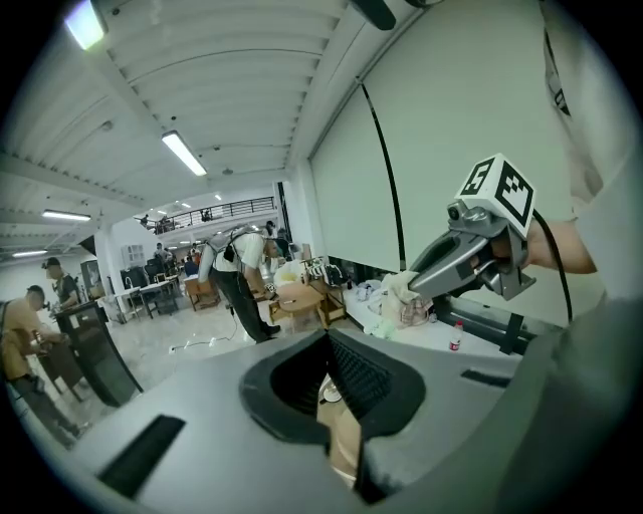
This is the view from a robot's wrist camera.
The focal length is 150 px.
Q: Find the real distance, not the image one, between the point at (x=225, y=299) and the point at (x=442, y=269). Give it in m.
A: 4.13 m
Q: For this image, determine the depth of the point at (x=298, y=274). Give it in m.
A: 3.28 m
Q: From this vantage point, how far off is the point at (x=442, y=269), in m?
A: 0.14 m
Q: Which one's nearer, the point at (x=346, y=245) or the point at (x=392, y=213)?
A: The point at (x=392, y=213)
